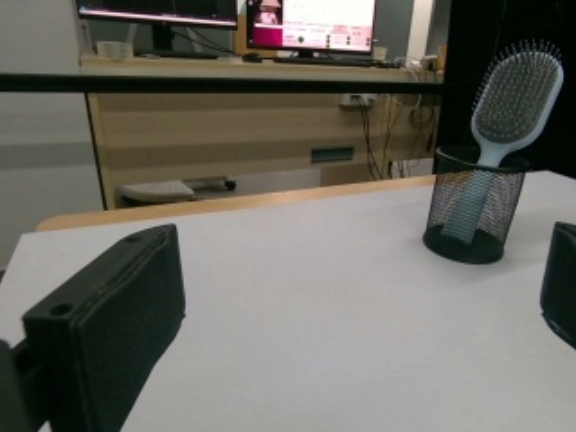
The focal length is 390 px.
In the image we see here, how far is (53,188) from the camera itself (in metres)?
1.294

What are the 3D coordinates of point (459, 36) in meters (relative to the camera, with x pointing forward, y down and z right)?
(1.433, -0.683, 0.655)

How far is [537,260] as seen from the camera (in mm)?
377

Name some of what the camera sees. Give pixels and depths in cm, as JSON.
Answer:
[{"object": "cup", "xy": [476, 206], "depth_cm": 35.0}]

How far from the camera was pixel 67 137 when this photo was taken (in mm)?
1264

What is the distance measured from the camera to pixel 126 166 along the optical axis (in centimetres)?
140.0

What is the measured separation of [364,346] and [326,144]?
1462 mm

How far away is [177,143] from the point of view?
1.433 metres

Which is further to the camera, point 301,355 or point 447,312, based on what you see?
point 447,312

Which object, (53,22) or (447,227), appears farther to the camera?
(53,22)

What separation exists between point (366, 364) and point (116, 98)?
1296 mm

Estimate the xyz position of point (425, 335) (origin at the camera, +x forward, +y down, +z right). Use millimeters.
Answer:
(271, 86, 98)

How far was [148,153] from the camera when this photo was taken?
1409 millimetres

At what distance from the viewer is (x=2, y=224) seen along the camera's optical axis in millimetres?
1271

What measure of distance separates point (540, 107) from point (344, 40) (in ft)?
5.252

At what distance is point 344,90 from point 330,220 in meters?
0.934

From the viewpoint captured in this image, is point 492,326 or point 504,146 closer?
point 492,326

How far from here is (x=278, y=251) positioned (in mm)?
385
